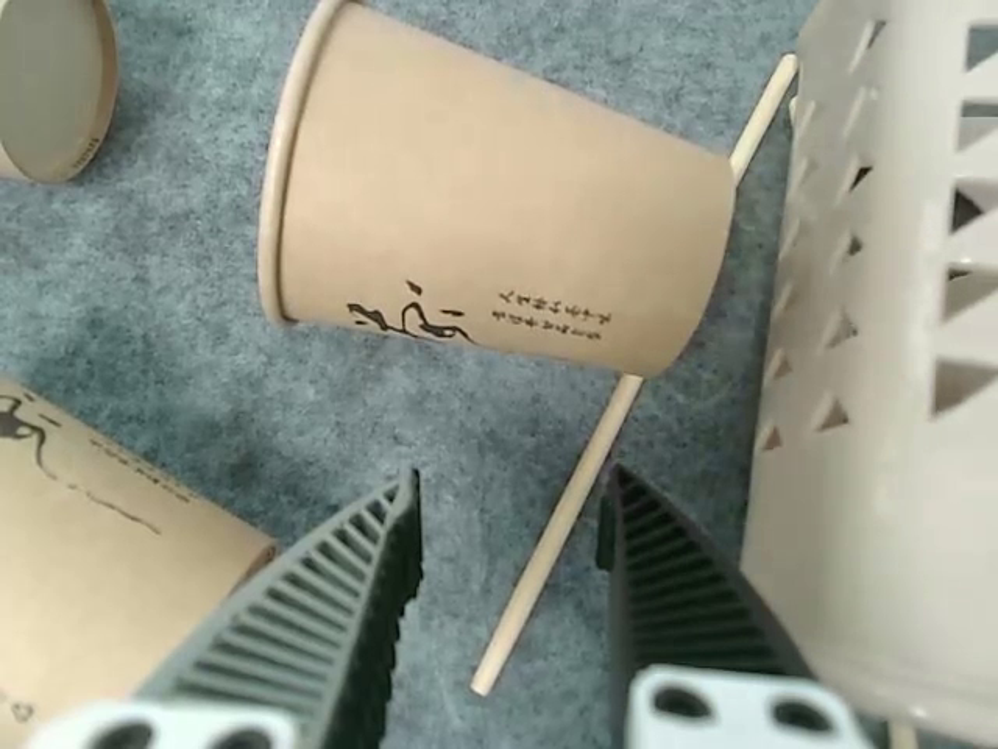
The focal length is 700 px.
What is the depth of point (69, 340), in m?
0.188
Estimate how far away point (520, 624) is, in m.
0.173
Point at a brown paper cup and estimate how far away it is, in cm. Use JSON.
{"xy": [452, 198], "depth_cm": 13.0}
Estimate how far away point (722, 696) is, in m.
0.077
